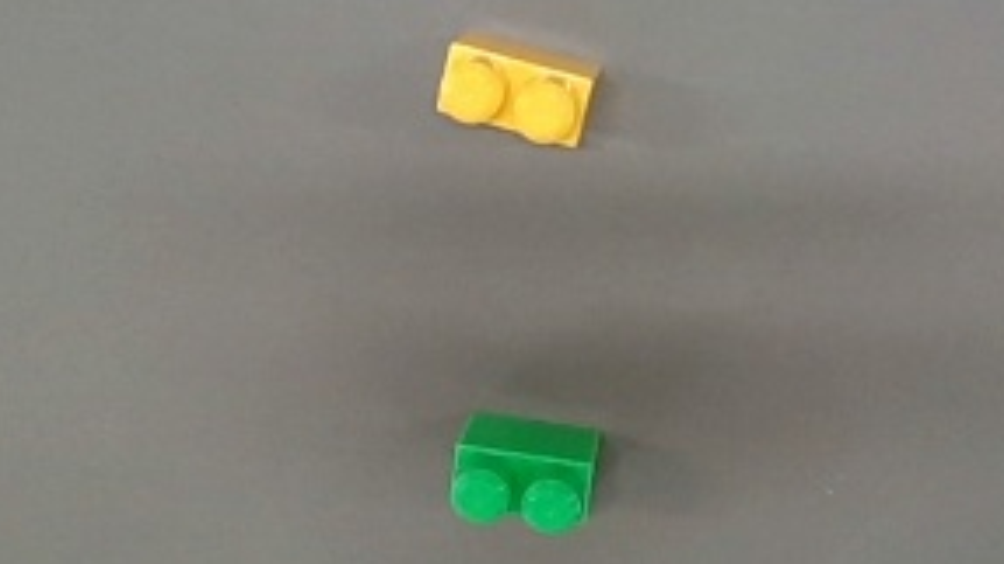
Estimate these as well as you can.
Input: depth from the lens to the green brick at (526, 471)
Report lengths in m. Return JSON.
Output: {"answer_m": 0.607}
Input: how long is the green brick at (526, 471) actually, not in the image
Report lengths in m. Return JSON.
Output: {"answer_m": 0.065}
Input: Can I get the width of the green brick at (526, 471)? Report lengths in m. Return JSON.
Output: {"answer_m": 0.045}
